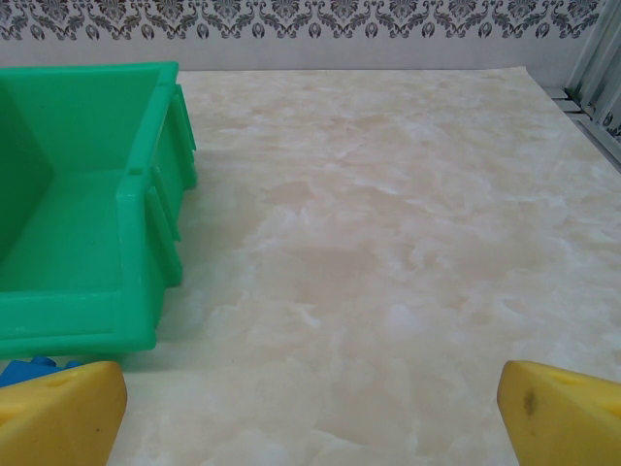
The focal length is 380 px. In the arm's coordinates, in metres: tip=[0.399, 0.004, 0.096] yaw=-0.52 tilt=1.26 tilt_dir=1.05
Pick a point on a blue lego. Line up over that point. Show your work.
Blue lego: pixel (20, 371)
Going straight down, the gripper lands: below the picture
Error right in the picture ≈ -0.116 m
Error up in the picture ≈ 0.030 m
Picture right, in the arm's axes = (cos(yaw), sin(yaw)) = (cos(-0.52), sin(-0.52)) = (0.868, -0.497)
Picture up, in the arm's axes = (-sin(yaw), cos(yaw)) = (0.497, 0.868)
Move = error right · picture right + error up · picture up = -0.116 · (0.868, -0.497) + 0.030 · (0.497, 0.868) = (-0.086, 0.084) m
New position = tip + move = (0.399, 0.004) + (-0.086, 0.084) = (0.313, 0.088) m
Length of the move = √((-0.086)² + 0.084²) = 0.120 m
Lined up already (within 0.02 m)? 0.120 ≥ 0.02, so no
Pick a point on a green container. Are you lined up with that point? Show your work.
Green container: pixel (98, 170)
Going straight down, the gripper lands: below the picture
Error right in the picture ≈ -0.164 m
Error up in the picture ≈ 0.207 m
Picture right, in the arm's axes = (cos(yaw), sin(yaw)) = (cos(-0.52), sin(-0.52)) = (0.868, -0.497)
Picture up, in the arm's axes = (-sin(yaw), cos(yaw)) = (0.497, 0.868)
Move = error right · picture right + error up · picture up = -0.164 · (0.868, -0.497) + 0.207 · (0.497, 0.868) = (-0.039, 0.261) m
New position = tip + move = (0.399, 0.004) + (-0.039, 0.261) = (0.360, 0.265) m
Length of the move = √((-0.039)² + 0.261²) = 0.264 m
Lined up (within 0.02 m)? 0.264 ≥ 0.02, so no
